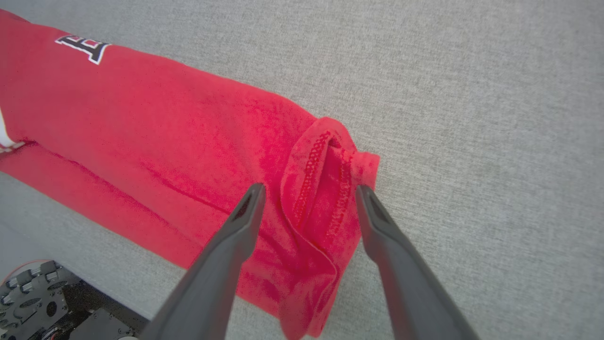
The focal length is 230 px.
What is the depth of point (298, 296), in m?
0.123
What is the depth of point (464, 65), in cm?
14.5
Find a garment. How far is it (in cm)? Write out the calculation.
Position in the image: (149, 137)
Edge pixels: (131, 239), (203, 72)
Span in the image = √((203 − 131)² + (239 − 72)²) = 182 px
Real span ≈ 12.8 cm
Depth = focal length × real span ÷ span in the image = 230 × 12.8 ÷ 182 = 16.2 cm
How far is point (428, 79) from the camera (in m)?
0.146
